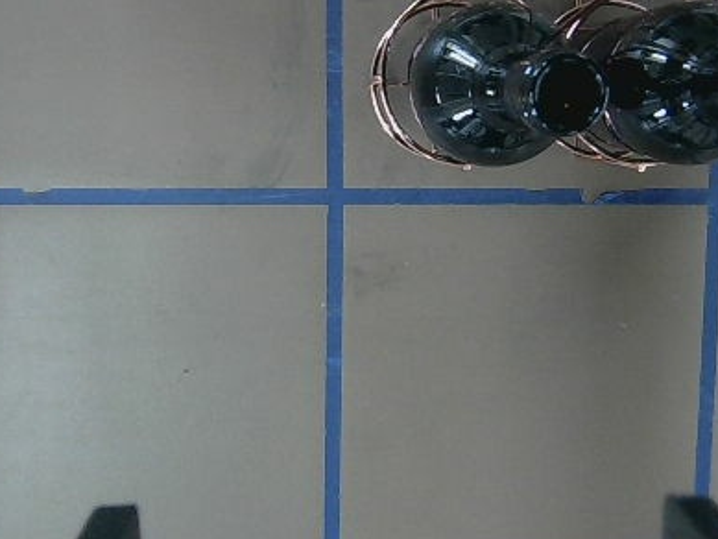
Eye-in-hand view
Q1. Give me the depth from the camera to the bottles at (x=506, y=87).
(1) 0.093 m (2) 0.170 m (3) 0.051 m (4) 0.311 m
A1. 4

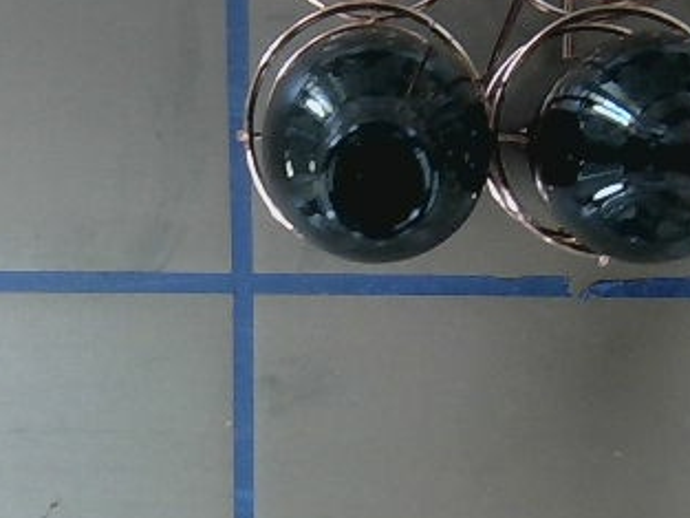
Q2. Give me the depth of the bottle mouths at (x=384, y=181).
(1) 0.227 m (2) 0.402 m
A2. 1

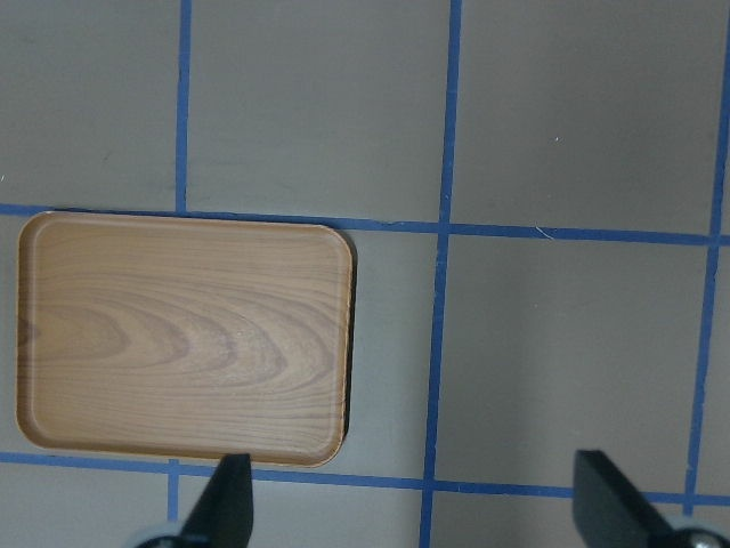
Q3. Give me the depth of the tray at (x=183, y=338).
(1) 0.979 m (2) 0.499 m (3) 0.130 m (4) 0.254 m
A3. 2

